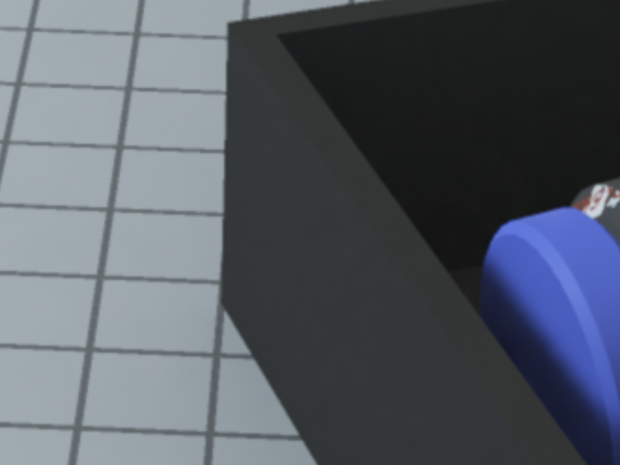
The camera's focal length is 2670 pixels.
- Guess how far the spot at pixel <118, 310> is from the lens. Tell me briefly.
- It's roughly 61.9 cm from the lens.
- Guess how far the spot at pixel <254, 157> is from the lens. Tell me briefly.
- It's roughly 57.9 cm from the lens.
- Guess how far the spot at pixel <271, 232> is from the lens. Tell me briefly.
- It's roughly 57.7 cm from the lens.
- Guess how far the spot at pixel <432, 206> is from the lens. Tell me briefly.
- It's roughly 62.0 cm from the lens.
